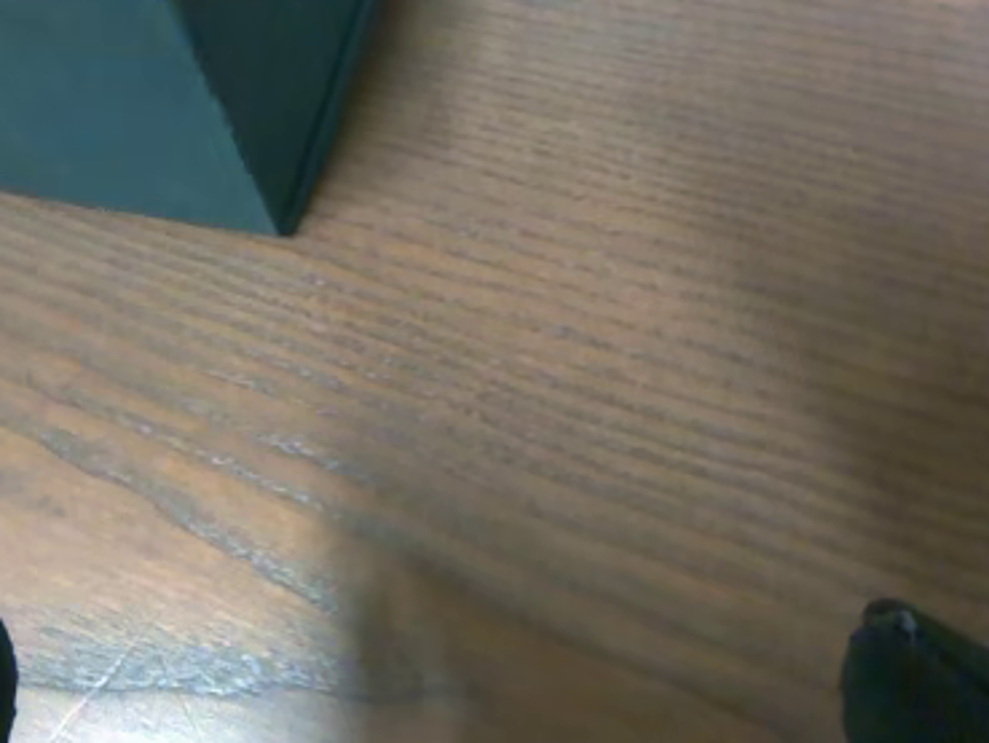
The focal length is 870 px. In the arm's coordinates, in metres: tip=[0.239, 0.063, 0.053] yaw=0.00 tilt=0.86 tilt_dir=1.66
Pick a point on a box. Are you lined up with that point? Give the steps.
Box: pixel (81, 76)
Going straight down, the gripper lands at: (452, 703)
Error right in the picture ≈ -0.061 m
Error up in the picture ≈ 0.100 m
Picture right, in the arm's axes = (cos(yaw), sin(yaw)) = (cos(0.00), sin(0.00)) = (1.000, 0.000)
Picture up, in the arm's axes = (-sin(yaw), cos(yaw)) = (0.000, 1.000)
Move = error right * picture right + error up * picture up = -0.061 * (1.000, 0.000) + 0.100 * (0.000, 1.000) = (-0.061, 0.100) m
Target = tip + move = (0.239, 0.063) + (-0.061, 0.100) = (0.178, 0.163) m
Distance to move = sqrt((-0.061)^2 + 0.100^2) = 0.117 m
Lined up (within 0.02 m)? 0.117 >= 0.02, so no
